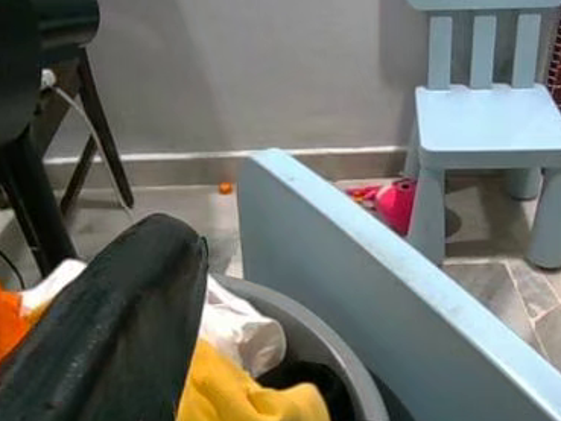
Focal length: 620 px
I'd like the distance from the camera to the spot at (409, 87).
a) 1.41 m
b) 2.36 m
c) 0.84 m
a
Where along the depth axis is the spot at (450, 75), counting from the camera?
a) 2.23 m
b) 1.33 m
b
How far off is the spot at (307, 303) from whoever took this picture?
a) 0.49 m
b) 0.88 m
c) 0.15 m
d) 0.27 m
a
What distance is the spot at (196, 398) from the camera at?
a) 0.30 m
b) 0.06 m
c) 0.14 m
a
